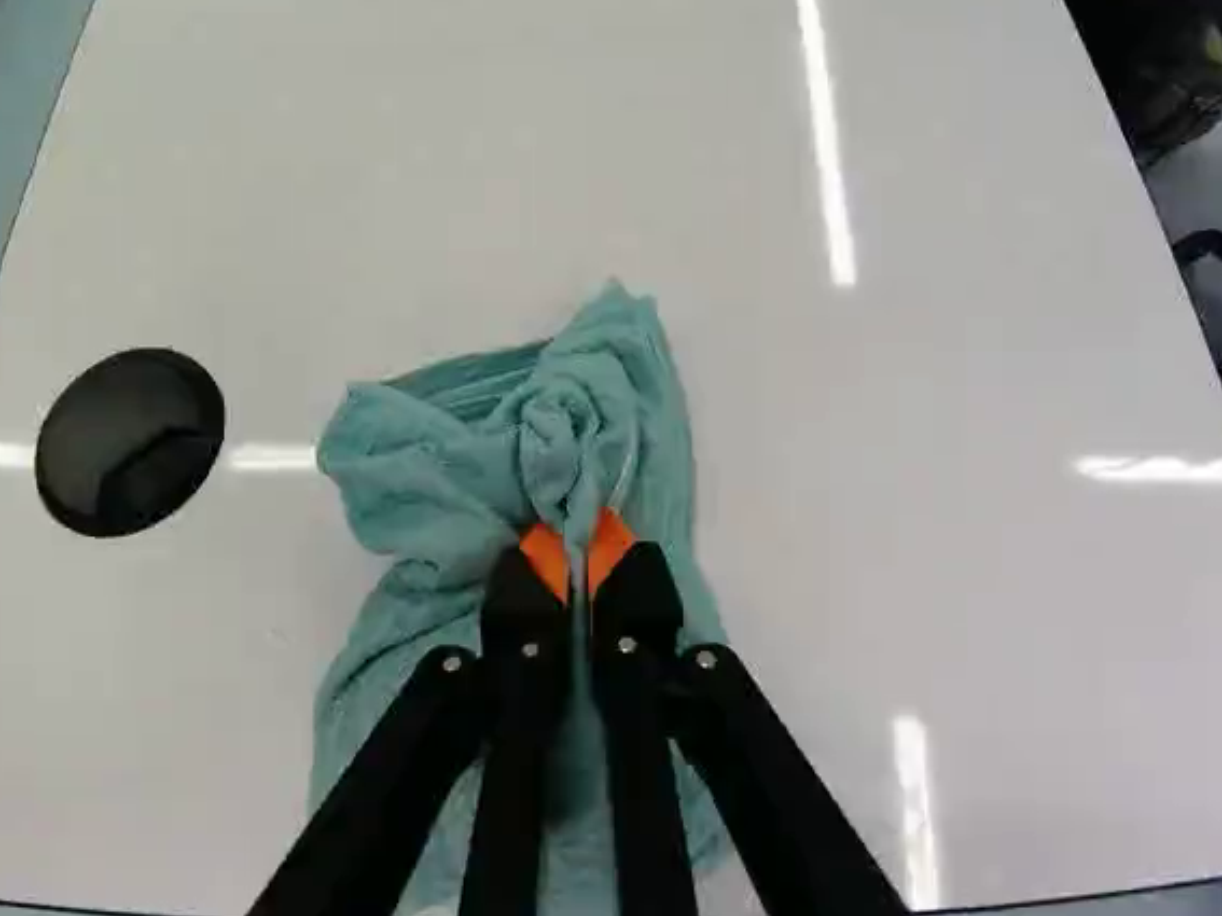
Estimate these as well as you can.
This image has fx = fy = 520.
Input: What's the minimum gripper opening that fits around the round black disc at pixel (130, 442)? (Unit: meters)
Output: Somewhere near 0.090 m.
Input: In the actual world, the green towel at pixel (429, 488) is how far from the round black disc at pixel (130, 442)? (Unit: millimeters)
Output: Around 165 mm, point to point.
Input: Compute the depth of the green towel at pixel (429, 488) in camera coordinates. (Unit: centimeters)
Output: Estimated at 17.2 cm.
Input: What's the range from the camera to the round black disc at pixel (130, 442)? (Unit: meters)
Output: 0.232 m or so.
